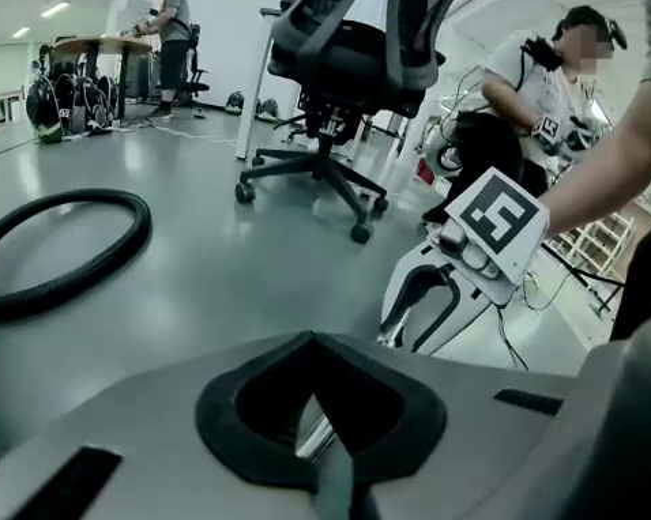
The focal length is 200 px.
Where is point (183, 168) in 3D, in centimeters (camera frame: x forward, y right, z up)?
(69.6, -59.7, 37.4)

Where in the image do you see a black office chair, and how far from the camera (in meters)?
(352, 52), 0.352 meters

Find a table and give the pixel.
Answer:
(100, 44)

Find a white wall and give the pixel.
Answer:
(233, 26)

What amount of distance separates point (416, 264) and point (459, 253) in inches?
1.99

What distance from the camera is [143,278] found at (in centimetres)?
29.5

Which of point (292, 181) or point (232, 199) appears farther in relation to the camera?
point (292, 181)

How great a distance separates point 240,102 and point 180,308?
4.35 metres

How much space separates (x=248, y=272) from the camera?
15.83 inches

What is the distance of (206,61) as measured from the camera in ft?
8.12

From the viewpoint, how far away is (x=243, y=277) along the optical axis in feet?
1.28

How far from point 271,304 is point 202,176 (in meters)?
0.64

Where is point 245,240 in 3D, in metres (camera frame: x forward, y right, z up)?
(0.479, -0.194, 0.046)

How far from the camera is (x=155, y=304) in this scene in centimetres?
27.3

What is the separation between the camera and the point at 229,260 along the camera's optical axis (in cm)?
41.0

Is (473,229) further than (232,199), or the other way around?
(232,199)

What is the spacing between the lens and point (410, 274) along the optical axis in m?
0.23

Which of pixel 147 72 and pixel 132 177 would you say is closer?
pixel 132 177

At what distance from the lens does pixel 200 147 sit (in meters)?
0.98

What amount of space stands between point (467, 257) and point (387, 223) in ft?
2.25
